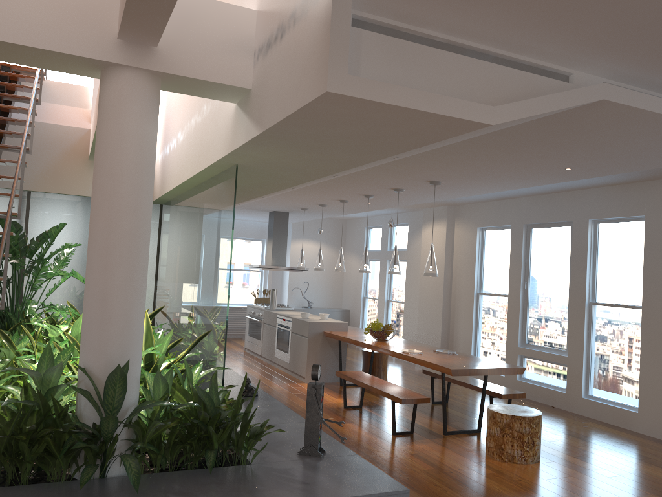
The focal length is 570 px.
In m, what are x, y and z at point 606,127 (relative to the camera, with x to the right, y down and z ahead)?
(1.73, -0.76, 3.60)

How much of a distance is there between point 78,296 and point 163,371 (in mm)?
3949

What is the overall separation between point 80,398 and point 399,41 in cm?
247

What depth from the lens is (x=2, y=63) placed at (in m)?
6.45

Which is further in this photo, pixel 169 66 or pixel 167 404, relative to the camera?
pixel 169 66

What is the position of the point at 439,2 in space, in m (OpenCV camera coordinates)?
(0.47, -1.06, 2.47)

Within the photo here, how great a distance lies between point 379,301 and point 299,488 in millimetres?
8351

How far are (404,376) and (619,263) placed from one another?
356 cm

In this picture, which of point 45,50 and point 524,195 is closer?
point 45,50

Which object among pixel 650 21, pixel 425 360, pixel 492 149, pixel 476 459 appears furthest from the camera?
pixel 425 360

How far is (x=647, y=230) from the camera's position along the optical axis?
6198 millimetres

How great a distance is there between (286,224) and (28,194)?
4.31 m

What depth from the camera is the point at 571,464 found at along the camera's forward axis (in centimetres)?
489

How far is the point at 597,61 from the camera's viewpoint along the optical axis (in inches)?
119

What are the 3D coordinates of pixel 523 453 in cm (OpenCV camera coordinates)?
(163, 173, 483)

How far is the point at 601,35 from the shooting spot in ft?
8.86

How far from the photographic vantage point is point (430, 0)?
96.9 inches

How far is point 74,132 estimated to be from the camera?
6924mm

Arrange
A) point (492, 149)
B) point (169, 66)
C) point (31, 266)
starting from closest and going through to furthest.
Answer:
point (169, 66) < point (492, 149) < point (31, 266)

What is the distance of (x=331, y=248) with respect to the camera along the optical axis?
12.7 metres

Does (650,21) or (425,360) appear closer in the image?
(650,21)

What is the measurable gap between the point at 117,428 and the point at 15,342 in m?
1.88

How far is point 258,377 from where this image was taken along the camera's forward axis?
7989mm
